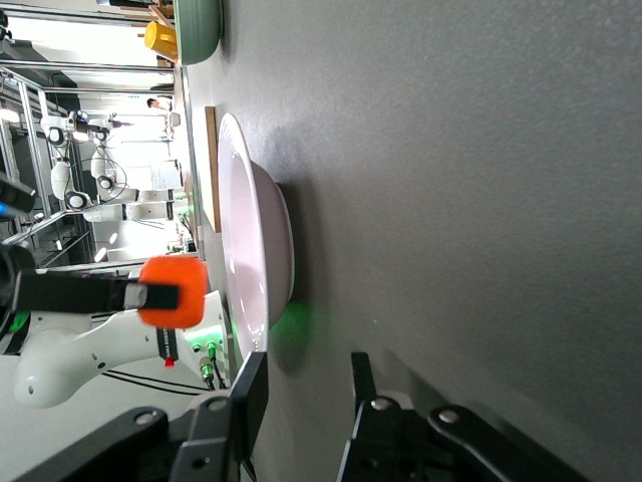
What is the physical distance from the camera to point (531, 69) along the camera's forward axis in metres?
0.089

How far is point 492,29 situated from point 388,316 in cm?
10.9

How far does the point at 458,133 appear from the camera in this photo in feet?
0.370

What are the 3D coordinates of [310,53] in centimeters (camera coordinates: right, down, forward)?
(-0.8, -10.6, 21.8)

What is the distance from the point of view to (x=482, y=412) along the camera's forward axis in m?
0.115

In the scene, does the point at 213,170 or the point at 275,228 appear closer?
the point at 275,228

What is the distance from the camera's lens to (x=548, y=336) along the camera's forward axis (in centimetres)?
9.1

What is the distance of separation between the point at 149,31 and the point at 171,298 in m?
0.848

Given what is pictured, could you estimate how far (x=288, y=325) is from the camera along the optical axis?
328 millimetres

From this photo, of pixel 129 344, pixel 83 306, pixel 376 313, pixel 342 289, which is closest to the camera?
pixel 376 313

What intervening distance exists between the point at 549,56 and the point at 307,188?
17.3 centimetres

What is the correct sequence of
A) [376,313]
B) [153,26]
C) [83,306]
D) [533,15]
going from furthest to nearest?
[153,26], [83,306], [376,313], [533,15]

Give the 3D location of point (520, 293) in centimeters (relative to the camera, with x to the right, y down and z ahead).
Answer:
(5.0, 1.3, 9.8)

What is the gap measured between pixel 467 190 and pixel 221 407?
0.097 m

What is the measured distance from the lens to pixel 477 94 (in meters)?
0.104

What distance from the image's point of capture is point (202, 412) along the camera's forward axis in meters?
0.114

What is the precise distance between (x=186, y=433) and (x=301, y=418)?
22.7cm

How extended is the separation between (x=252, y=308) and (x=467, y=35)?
303 mm

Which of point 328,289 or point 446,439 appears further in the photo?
point 328,289

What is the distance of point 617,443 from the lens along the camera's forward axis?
0.258 ft

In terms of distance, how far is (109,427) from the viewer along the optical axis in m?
0.106

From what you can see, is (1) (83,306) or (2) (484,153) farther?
(1) (83,306)

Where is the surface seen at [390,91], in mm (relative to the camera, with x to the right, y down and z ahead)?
(25, -56, 145)
